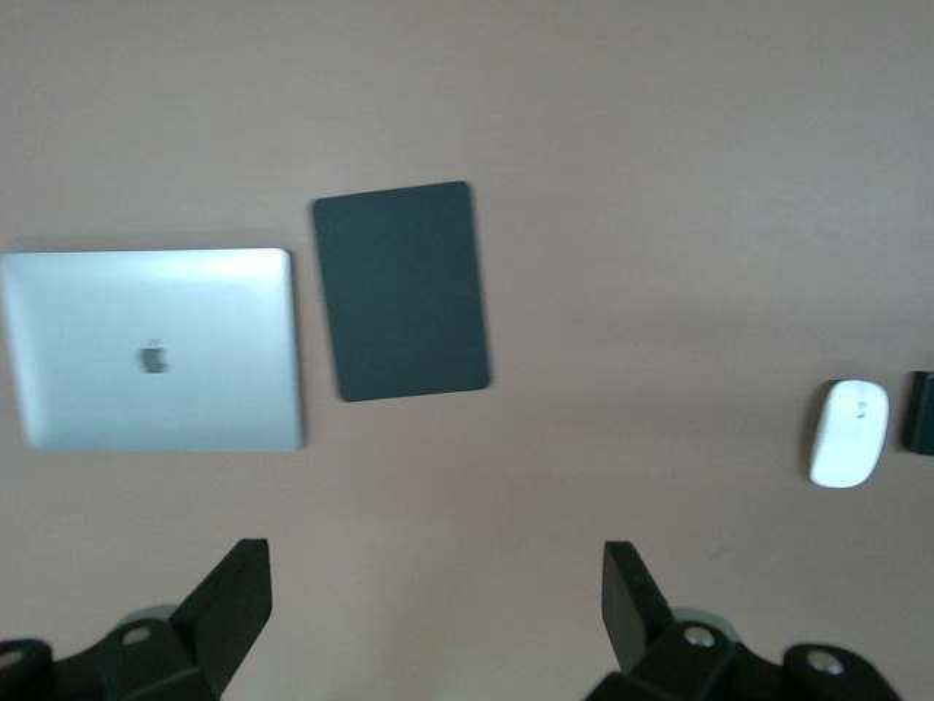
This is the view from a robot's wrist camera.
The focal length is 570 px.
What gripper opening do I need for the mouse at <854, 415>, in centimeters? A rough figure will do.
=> 6 cm.
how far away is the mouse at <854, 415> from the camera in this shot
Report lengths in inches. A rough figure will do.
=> 22 in.
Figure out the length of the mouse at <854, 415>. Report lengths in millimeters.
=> 112 mm.
